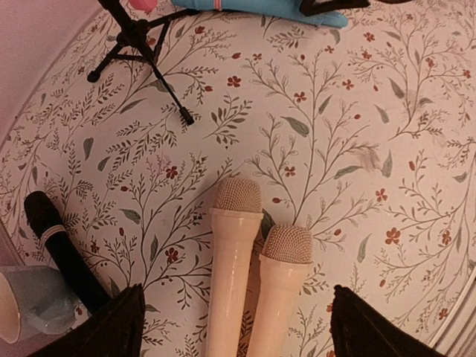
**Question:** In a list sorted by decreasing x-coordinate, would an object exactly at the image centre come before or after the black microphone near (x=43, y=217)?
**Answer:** before

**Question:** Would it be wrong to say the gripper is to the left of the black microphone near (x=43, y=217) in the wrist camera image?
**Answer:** yes

